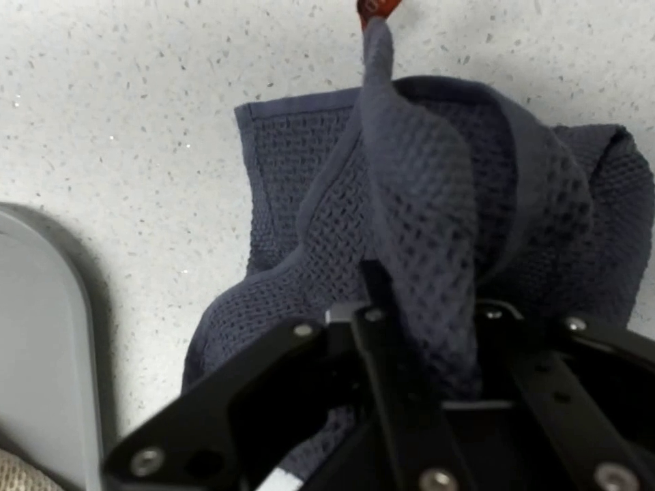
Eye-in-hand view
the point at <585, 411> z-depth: 0.085m.
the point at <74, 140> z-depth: 0.249m.
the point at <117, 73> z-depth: 0.236m.
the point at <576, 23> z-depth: 0.212m.
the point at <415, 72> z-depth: 0.222m.
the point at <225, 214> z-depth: 0.255m.
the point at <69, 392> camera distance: 0.297m.
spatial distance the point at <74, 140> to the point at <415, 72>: 0.172m.
